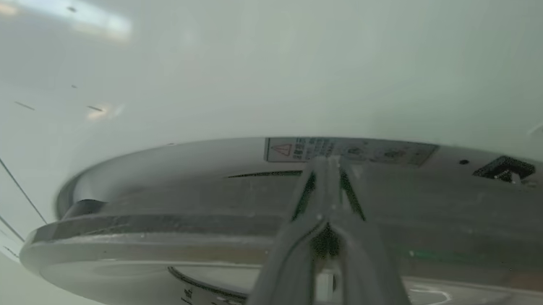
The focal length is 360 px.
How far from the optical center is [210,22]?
10.5cm

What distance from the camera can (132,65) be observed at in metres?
0.12

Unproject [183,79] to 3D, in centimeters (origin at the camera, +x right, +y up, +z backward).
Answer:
(-3.0, 2.5, -12.6)

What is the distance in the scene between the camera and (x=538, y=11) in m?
0.09

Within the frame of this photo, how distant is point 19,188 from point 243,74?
0.18 m

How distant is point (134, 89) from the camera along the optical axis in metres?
0.14

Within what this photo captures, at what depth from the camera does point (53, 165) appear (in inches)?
7.65

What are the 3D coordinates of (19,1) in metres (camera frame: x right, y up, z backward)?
(-0.071, 0.043, -0.110)

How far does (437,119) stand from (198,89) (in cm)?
8.6

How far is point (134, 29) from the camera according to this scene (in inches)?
4.40

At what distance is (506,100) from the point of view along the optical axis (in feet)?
0.36

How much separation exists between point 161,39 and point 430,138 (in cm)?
10.0

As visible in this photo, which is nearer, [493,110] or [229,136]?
[493,110]

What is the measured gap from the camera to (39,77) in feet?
0.45

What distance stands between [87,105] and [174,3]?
0.07 m

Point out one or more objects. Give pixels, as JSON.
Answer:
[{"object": "red warning triangle", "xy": [281, 150]}]

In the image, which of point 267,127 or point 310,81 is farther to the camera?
point 267,127

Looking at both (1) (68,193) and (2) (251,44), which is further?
(1) (68,193)
